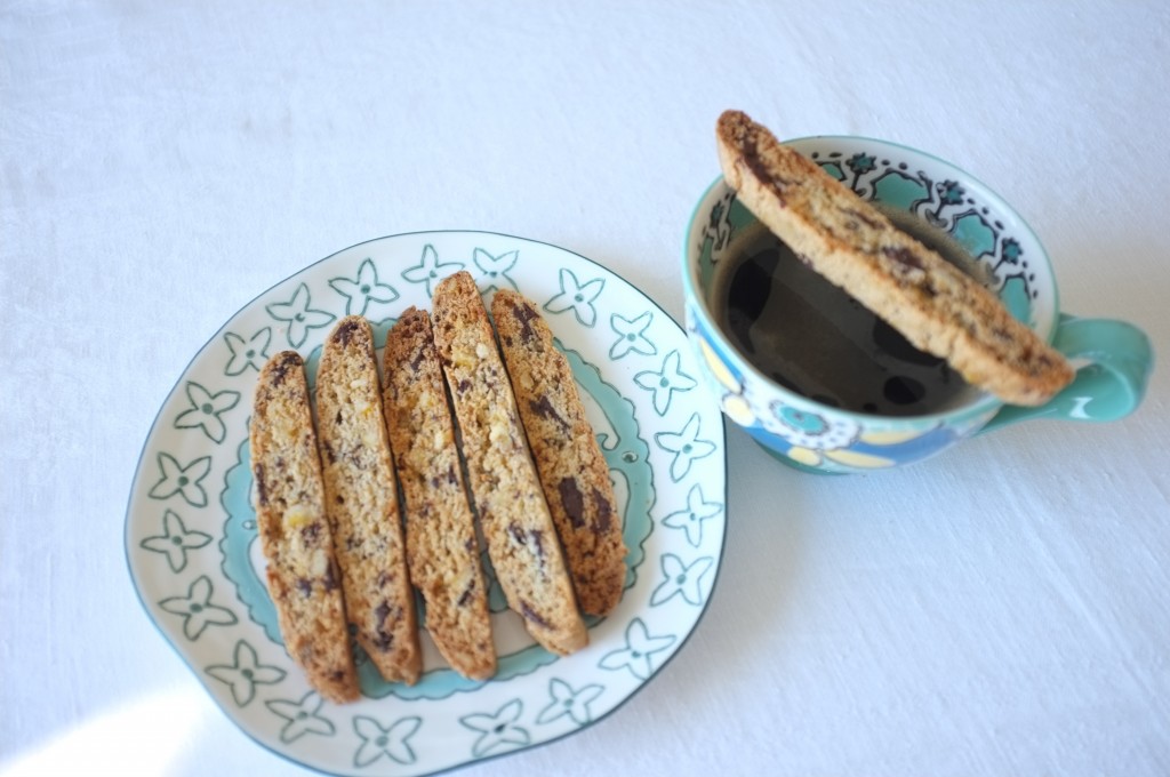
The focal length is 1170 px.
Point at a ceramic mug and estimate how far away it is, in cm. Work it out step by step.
Pixel: (960, 225)
Edge pixels: (686, 298), (1150, 344)
Span in the image = √((1150 - 686)² + (344 - 298)²) = 466 px
Physical span ≈ 12.3 cm
Distance from the camera = focal length · physical span / span in the image = 1170 · 12.3 / 466 = 30.9 cm
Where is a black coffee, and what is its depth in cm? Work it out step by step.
Pixel: (830, 335)
Edge pixels: (718, 277), (966, 400)
Span in the image = √((966 - 718)² + (400 - 277)²) = 277 px
Physical span ≈ 7.7 cm
Distance from the camera = focal length · physical span / span in the image = 1170 · 7.7 / 277 = 32.5 cm
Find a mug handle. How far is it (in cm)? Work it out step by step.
Pixel: (1097, 377)
Edge pixels: (984, 431), (1148, 337)
Span in the image = √((1148 - 984)² + (431 - 337)²) = 189 px
Physical span ≈ 4.7 cm
Distance from the camera = focal length · physical span / span in the image = 1170 · 4.7 / 189 = 29.1 cm
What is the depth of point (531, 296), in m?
0.370
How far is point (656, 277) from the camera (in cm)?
38.9
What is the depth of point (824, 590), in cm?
32.4
